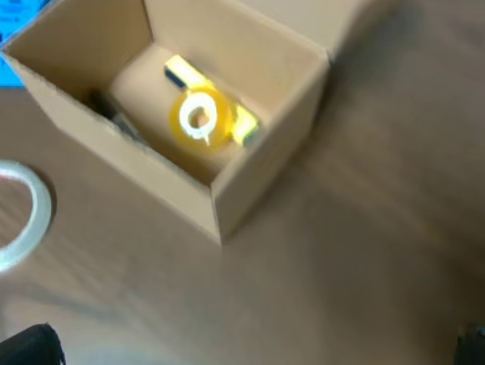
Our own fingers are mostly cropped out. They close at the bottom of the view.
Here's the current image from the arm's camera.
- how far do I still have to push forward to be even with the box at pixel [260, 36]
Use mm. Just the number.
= 264
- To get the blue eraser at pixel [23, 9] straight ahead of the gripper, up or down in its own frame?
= up
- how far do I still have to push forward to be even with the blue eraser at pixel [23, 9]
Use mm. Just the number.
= 361
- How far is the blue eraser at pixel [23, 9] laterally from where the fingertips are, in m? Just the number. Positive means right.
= -0.229
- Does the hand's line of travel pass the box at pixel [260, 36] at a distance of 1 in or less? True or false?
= false
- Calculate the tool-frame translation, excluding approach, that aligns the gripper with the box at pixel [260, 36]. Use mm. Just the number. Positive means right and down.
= (2, -63)
